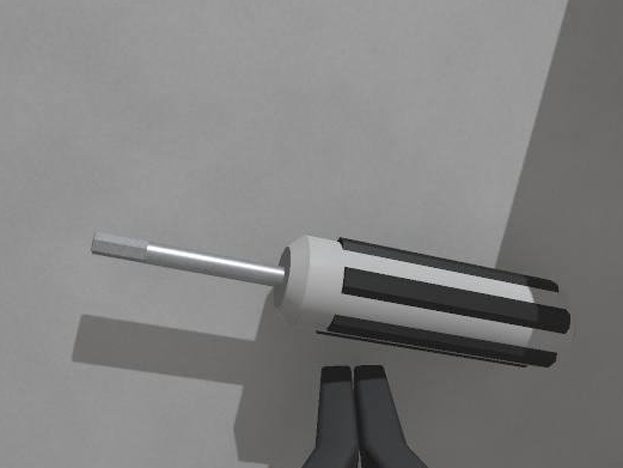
Q: What's the depth of the spot at pixel x=492, y=186 in this frame? In millimeters, please.
A: 133 millimeters
Q: Who's closer to the camera, the spot at pixel x=69, y=67 or the spot at pixel x=545, y=49?
A: the spot at pixel x=69, y=67
Q: Checking: how far is the screwdriver at pixel x=391, y=297 from my camera right now? In millimeters, please.
A: 111 millimeters
Q: For this image, determine the depth of the spot at pixel x=535, y=95. In millimeters, please.
A: 132 millimeters
Q: Can you measure the spot at pixel x=69, y=67 to the screwdriver at pixel x=391, y=297? In millimeters, please.
A: 77 millimeters
Q: Next, the distance between the spot at pixel x=545, y=49 and the spot at pixel x=535, y=95. In millimeters, please.
A: 10 millimeters
Q: How far from the camera would you say the spot at pixel x=273, y=192 is? In millimeters, please.
A: 123 millimeters
Q: distance camera the spot at pixel x=270, y=341
In millimeters, please.
A: 128 millimeters
